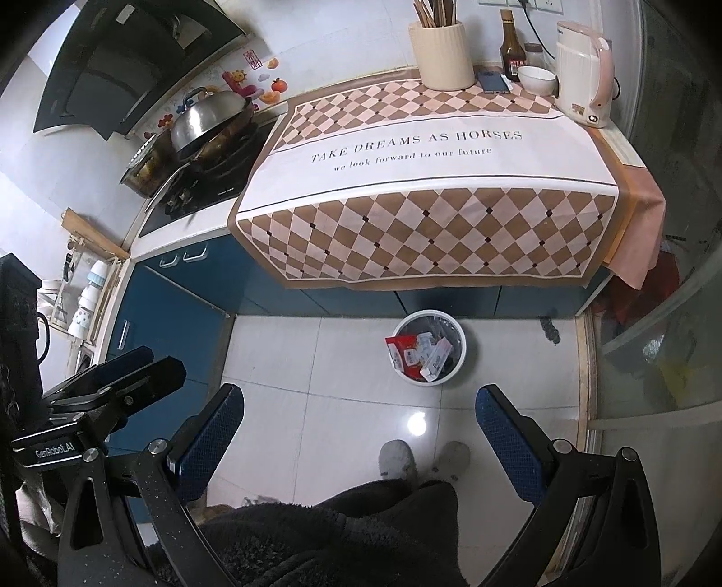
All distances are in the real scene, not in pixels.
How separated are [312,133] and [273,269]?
1.325 feet

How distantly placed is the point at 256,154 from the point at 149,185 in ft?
1.63

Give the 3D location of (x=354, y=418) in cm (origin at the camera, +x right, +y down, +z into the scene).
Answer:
(-2.5, 46.9, 106.1)

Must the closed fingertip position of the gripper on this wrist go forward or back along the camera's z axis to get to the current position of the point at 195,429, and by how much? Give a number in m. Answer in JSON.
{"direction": "back", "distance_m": 0.046}

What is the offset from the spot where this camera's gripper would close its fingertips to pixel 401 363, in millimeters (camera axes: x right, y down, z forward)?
(127, 152, 718)

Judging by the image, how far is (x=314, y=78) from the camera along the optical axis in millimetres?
715

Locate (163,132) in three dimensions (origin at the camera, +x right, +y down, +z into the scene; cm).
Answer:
(-77.2, -66.4, 73.3)

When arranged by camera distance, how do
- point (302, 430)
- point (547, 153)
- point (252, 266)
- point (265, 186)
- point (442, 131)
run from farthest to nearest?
point (302, 430)
point (252, 266)
point (265, 186)
point (442, 131)
point (547, 153)

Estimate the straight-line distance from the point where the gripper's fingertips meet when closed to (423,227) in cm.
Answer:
45.8

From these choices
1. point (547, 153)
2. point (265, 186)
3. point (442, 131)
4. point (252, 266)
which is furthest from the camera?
point (252, 266)

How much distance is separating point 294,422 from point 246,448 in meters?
0.33

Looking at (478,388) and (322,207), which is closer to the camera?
(322,207)

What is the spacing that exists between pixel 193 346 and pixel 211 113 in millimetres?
1052

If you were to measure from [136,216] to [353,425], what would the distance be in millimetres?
1368

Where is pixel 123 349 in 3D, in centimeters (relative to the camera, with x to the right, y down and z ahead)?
(-95.6, 18.8, 81.2)

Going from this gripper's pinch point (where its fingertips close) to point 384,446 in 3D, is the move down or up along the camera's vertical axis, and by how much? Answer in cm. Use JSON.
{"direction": "down", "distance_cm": 49.3}

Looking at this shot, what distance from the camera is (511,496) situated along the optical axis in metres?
0.73

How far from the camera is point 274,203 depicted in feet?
1.87

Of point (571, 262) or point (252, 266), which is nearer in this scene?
point (571, 262)

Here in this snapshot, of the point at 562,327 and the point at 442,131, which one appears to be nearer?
the point at 442,131

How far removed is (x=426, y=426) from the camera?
956mm

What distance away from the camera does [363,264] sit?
0.67 meters

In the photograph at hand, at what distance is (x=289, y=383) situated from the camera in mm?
1222

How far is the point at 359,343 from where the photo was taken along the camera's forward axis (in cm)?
118.0

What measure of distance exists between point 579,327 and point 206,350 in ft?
5.67

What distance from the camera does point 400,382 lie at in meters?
1.06

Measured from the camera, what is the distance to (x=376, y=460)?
96.5 cm
